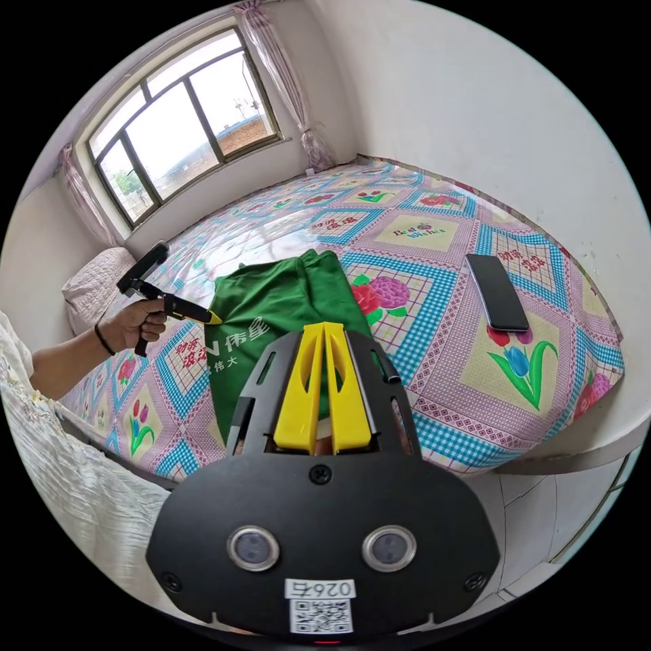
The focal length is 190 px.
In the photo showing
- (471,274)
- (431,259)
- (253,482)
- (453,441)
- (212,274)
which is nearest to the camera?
(253,482)

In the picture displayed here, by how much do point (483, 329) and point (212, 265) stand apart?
0.901m

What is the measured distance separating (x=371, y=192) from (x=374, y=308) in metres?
0.719

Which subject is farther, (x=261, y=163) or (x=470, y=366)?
(x=261, y=163)

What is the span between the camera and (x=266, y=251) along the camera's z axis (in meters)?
0.604

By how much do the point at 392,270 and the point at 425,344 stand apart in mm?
189

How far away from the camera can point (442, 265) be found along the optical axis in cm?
36.3

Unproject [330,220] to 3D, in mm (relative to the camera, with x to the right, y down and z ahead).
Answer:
(14, -389, 620)

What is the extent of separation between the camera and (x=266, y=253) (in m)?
0.594

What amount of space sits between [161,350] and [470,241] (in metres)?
0.938

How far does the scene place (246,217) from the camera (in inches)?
39.92

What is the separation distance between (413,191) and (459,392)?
2.734ft

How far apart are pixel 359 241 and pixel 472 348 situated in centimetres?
38.8

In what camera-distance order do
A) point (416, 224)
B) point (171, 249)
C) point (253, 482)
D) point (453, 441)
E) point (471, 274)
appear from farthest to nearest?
point (171, 249) → point (416, 224) → point (471, 274) → point (453, 441) → point (253, 482)

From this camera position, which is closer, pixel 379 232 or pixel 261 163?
pixel 379 232

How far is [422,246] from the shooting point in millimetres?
415

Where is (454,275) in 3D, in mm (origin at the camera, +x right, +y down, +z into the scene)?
(271, -113, 339)

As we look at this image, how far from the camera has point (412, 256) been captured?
402 mm

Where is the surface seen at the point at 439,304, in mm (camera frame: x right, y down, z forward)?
(207, -46, 313)

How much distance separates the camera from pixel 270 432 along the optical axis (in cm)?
6.2

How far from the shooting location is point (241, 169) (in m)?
1.353

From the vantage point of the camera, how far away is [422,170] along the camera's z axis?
0.735 m

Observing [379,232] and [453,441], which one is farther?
[379,232]
